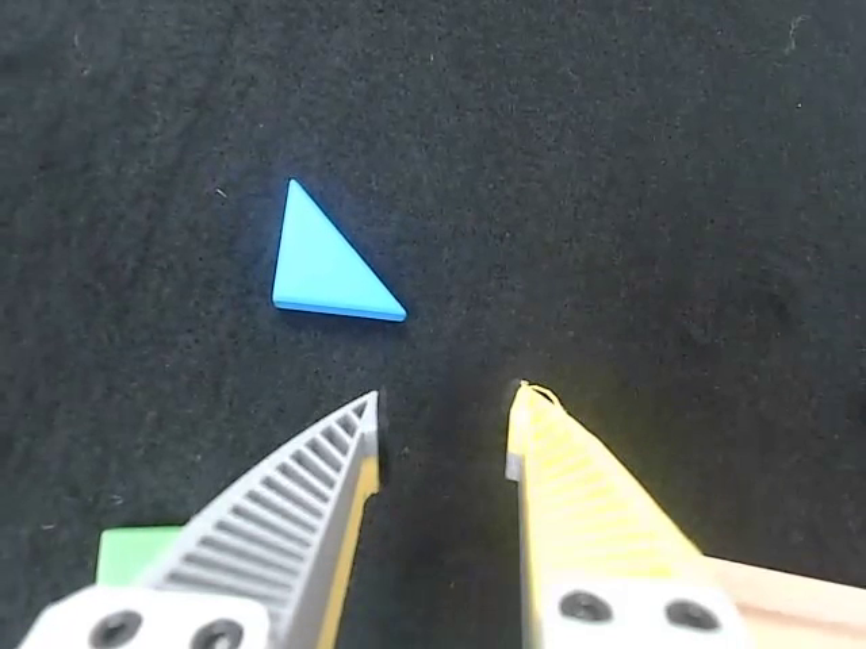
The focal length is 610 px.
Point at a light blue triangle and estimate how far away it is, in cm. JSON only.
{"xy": [325, 264], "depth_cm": 15.8}
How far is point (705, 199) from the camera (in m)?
0.187
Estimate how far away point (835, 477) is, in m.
0.171
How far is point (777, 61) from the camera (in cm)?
20.3
